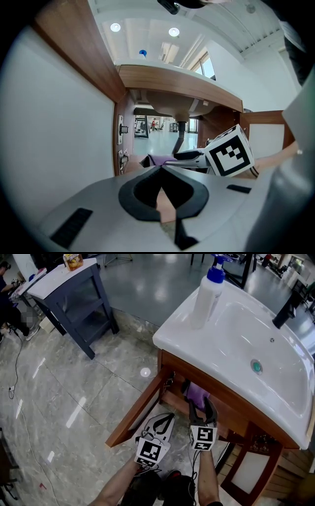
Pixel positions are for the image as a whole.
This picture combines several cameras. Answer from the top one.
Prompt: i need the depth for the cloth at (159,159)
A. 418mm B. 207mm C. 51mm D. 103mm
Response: B

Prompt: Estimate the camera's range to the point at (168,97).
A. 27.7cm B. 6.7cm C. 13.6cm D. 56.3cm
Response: A

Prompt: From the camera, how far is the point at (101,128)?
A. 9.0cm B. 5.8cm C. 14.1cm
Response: A

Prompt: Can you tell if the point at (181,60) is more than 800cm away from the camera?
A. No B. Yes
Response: A

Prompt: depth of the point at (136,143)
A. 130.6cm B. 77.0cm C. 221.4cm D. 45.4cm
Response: A

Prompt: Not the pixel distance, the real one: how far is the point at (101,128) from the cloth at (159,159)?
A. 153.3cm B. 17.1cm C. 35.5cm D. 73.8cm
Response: B

